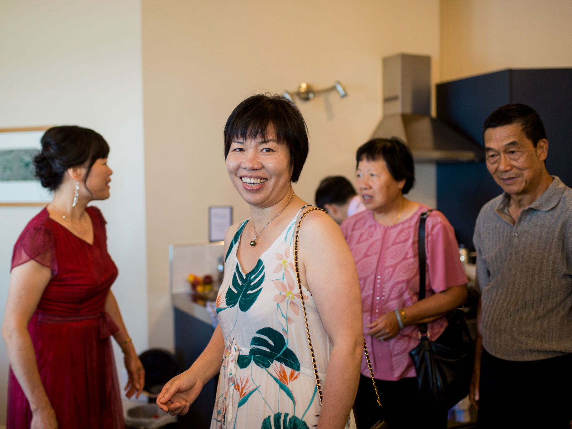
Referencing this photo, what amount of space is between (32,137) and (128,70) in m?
0.76

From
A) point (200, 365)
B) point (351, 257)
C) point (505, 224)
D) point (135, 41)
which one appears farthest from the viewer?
point (135, 41)

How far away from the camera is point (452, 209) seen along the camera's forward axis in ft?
12.4

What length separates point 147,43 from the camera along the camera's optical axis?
9.54 ft

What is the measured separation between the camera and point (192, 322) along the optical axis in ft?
9.10

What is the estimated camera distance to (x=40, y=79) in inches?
118

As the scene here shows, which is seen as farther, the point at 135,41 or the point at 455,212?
the point at 455,212

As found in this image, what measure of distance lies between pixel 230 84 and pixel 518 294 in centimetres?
218

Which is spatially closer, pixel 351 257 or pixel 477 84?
pixel 351 257

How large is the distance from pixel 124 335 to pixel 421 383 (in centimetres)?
122

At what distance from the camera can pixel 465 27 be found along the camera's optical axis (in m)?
3.95

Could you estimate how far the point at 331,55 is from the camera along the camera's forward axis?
11.5 feet

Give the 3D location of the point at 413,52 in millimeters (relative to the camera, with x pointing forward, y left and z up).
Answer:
(3828, -998, 1275)

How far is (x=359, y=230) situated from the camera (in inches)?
80.6

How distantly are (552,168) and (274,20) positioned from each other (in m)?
2.07

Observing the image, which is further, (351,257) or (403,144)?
(403,144)

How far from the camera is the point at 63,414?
1712 millimetres

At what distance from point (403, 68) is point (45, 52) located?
245 centimetres

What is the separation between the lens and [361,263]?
1.93 metres

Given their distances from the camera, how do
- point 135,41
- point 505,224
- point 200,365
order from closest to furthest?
point 200,365 < point 505,224 < point 135,41

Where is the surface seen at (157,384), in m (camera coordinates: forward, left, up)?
(2.91, 0.77, -1.03)

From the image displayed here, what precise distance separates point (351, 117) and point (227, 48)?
1032mm

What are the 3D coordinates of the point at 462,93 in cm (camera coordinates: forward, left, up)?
(360, -130, 89)
